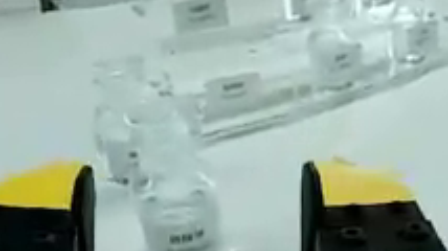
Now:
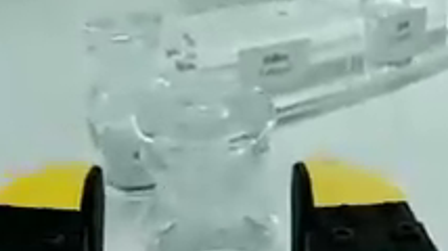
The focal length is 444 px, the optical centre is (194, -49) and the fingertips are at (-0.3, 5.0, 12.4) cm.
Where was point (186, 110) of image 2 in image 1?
[166, 126]
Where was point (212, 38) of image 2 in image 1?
[184, 73]
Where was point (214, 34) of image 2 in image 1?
[186, 70]
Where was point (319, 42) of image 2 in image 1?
[272, 74]
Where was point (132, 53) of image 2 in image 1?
[123, 85]
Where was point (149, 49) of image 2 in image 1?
[136, 81]
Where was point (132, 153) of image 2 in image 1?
[129, 154]
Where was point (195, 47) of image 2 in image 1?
[171, 80]
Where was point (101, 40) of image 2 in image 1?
[100, 76]
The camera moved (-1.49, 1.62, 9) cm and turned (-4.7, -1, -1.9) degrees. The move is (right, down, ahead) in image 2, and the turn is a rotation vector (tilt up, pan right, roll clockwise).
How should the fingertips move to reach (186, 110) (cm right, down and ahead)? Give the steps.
Match in image 1: (166, 126)
Lens distortion: too large to triangulate
Estimated depth ≈ 11.2 cm
Right of the camera ≈ -0.2 cm
Down from the camera ≈ 4.2 cm
From the fingertips = (right, down, depth) − fingertips = (-0.2, 4.2, 11.2) − (-0.3, 5.0, 12.4) = (0.1, -0.8, -1.2) cm
Between the fingers? yes
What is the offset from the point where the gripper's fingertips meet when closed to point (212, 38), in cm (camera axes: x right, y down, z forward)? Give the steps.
Match in image 1: (184, 73)
Lens distortion: small
Without the rotation = (184, 73) rotated by (4.7, 1, 1.9) degrees = (189, 34)
Parallax in x = 189 − 212 = -23 px
Pixels from centre = 189 − 194 = -5 px
Depth = (focal length × move right − pixels from centre × move ahead) ÷ parallax = (444 × (-1.49) − (-5) × 9) ÷ (-23) = (-661.56 − (-45)) ÷ (-23) = -616.56 ÷ (-23) = 26.8 cm
Right of the camera = (x − centre x) × depth ÷ focal length = (212 − 194) × 26.8 ÷ 444 = 1.1 cm
Down from the camera = (y − centre y) × depth ÷ focal length = (38 − (-49)) × 26.8 ÷ 444 = 5.3 cm
From the fingertips = (right, down, depth) − fingertips = (1.1, 5.3, 26.8) − (-0.3, 5.0, 12.4) = (1.4, 0.3, 14.4) cm
Between the fingers? no
